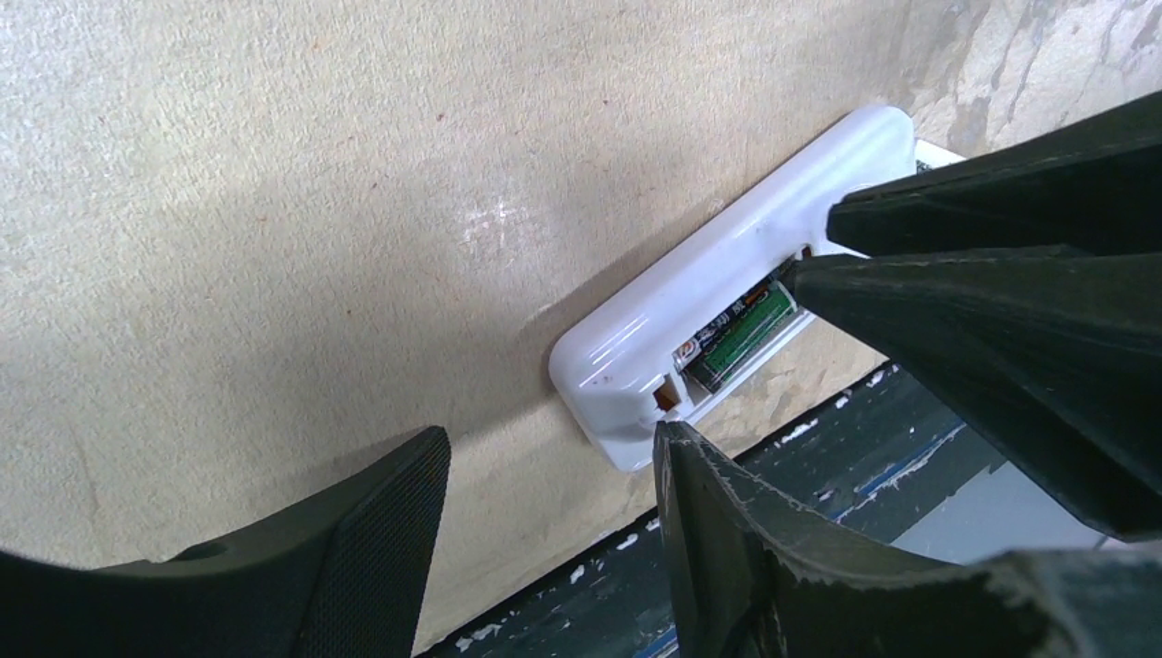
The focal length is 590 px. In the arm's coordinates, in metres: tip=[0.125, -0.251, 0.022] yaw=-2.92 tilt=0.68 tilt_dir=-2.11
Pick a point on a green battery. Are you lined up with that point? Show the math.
Green battery: at (724, 357)
Spot straight below the gripper: (531, 404)
Error right in the picture ~ 0.049 m
Error up in the picture ~ 0.013 m
Picture right, in the arm's axes = (cos(yaw), sin(yaw)) = (cos(-2.92), sin(-2.92)) = (-0.976, -0.220)
Picture up, in the arm's axes = (-sin(yaw), cos(yaw)) = (0.220, -0.976)
Move = error right * picture right + error up * picture up = 0.049 * (-0.976, -0.220) + 0.013 * (0.220, -0.976) = (-0.045, -0.023) m
New position = tip + move = (0.125, -0.251) + (-0.045, -0.023) = (0.080, -0.274) m
Distance to move = sqrt((-0.045)**2 + (-0.023)**2) = 0.051 m
Lined up (within 0.02 m)? 0.051 >= 0.02, so no
